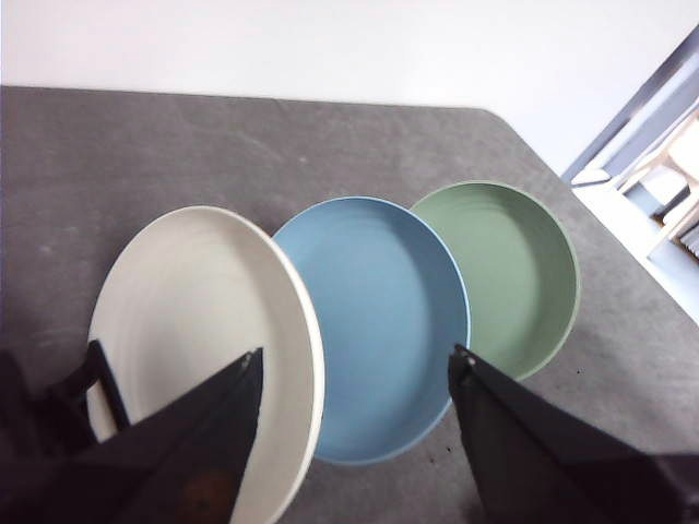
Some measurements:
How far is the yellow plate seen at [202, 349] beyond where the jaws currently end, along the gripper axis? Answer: Approximately 18 centimeters.
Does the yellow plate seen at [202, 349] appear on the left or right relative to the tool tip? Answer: Left.
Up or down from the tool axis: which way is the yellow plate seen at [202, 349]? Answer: Down.
